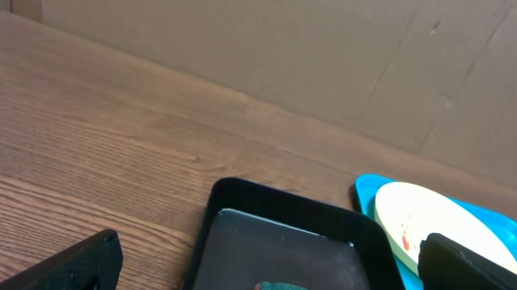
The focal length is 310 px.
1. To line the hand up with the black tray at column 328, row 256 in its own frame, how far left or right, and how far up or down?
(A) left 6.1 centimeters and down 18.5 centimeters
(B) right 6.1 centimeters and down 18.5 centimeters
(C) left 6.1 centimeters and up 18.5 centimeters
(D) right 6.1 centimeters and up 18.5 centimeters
B
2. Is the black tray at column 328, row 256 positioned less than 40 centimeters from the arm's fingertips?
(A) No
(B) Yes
B
